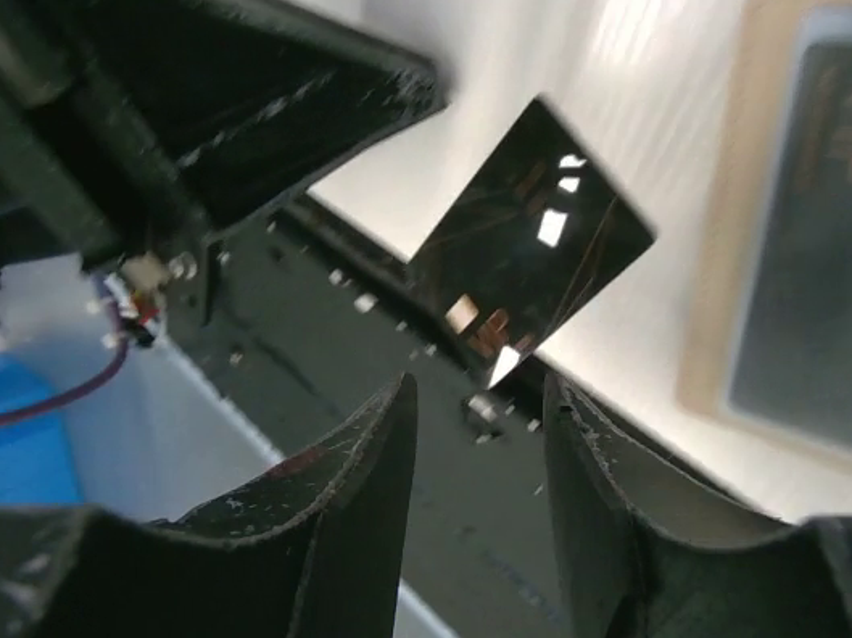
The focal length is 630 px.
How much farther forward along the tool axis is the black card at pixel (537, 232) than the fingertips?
2.3 in
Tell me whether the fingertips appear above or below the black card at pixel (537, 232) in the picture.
below
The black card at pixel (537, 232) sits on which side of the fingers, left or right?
right
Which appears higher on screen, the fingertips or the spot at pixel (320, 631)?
the fingertips
